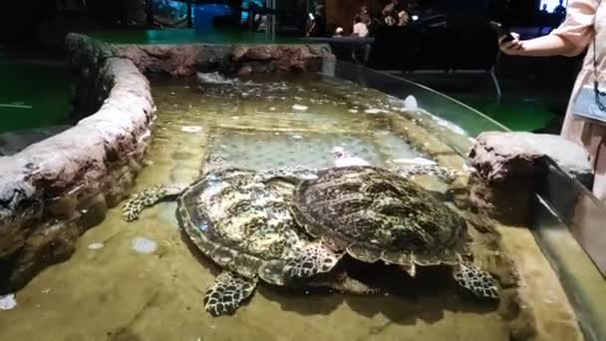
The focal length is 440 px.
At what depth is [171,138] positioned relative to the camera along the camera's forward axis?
4133 mm

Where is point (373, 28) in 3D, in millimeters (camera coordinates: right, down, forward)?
(1041, -2105, 6523)

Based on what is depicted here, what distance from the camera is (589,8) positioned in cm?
254

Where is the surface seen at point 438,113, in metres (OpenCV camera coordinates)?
(1.57, -0.67, 5.11)

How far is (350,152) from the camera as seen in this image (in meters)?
3.99

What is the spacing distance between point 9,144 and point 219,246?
106 inches

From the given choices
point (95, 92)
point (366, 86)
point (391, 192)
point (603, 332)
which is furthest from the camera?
point (366, 86)

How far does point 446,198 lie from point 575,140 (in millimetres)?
888

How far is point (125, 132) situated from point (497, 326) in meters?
2.51

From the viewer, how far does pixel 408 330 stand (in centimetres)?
190

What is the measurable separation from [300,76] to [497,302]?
227 inches

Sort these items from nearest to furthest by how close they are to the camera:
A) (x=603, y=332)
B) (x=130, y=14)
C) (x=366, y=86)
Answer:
(x=603, y=332) → (x=366, y=86) → (x=130, y=14)

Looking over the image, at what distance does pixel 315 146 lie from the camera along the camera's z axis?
13.6 feet

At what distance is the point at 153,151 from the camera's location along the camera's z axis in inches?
149

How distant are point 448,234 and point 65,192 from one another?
1.98m

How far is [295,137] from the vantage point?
14.3 feet

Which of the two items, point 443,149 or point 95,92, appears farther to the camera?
point 95,92

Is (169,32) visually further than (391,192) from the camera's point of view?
Yes

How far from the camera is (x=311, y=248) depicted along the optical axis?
2.11m

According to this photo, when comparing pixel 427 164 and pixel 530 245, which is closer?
pixel 530 245

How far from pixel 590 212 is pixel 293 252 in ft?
4.77

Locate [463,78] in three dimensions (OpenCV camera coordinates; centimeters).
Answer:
(266, -153, 728)

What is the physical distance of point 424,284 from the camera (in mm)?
2176
